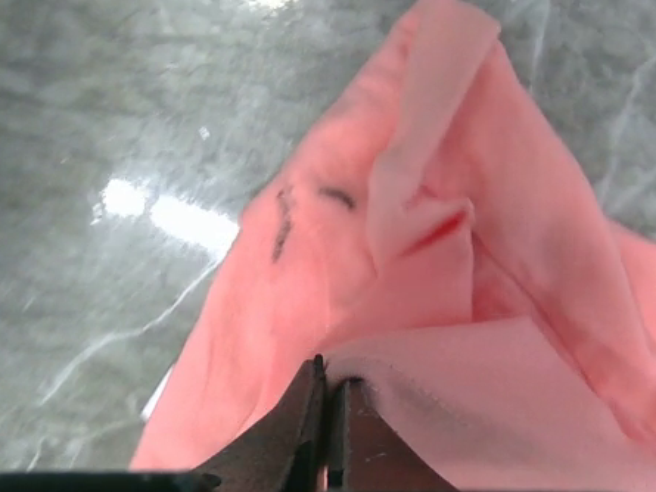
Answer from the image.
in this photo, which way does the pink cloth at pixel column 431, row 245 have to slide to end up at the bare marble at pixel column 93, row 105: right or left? left
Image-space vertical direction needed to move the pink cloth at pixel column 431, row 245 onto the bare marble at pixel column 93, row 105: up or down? up
